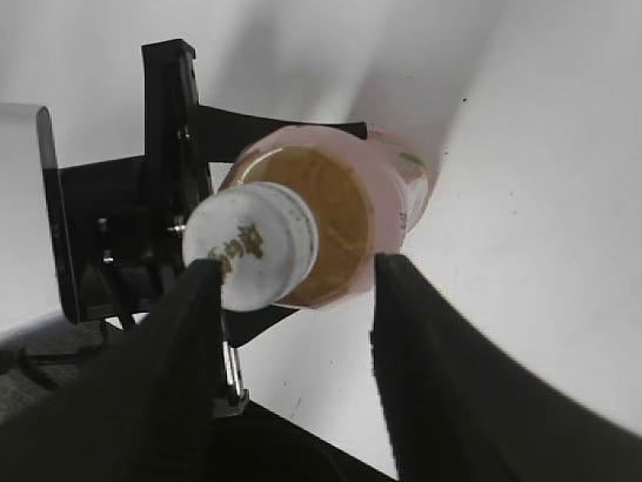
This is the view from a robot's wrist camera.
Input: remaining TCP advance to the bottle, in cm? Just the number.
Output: 5
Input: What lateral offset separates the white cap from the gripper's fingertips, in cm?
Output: 1 left
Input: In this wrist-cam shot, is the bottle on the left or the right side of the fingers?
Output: right
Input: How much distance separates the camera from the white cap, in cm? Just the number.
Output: 13
